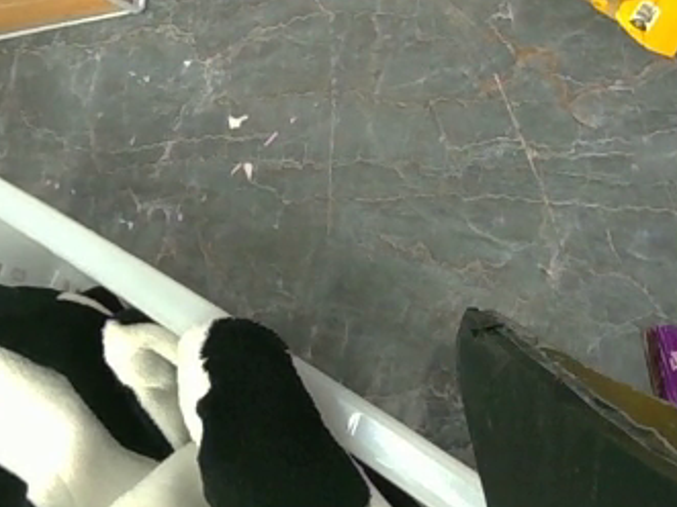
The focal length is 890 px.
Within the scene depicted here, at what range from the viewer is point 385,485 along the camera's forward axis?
262 mm

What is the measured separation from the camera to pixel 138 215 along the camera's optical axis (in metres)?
0.425

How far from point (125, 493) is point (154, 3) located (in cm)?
25.6

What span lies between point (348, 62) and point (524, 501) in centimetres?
28.4

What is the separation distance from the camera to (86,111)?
45.5 cm

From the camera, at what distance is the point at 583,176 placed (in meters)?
0.325

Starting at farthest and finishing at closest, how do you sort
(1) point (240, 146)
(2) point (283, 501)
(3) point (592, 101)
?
(1) point (240, 146), (3) point (592, 101), (2) point (283, 501)

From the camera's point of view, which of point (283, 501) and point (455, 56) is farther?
point (455, 56)

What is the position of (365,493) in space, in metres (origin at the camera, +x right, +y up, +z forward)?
(0.006, -0.063, 0.235)

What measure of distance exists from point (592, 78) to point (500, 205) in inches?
2.18

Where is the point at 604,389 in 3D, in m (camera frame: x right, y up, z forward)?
(0.031, -0.016, 0.109)

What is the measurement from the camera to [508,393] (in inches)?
4.97

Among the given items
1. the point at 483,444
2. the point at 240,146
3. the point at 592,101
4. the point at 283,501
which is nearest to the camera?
the point at 483,444

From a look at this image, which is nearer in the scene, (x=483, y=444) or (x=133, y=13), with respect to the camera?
(x=483, y=444)

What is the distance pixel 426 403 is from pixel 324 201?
0.094 meters

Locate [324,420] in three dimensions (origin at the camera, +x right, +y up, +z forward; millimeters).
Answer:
(-5, -44, 238)

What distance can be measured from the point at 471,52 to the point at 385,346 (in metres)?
0.120

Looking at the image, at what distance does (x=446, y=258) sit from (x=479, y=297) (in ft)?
0.065

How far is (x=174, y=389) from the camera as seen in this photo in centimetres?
32.3

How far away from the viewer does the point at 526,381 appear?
0.119 metres

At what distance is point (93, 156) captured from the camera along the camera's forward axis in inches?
17.62

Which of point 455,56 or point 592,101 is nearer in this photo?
point 592,101

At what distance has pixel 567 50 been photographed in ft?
1.097
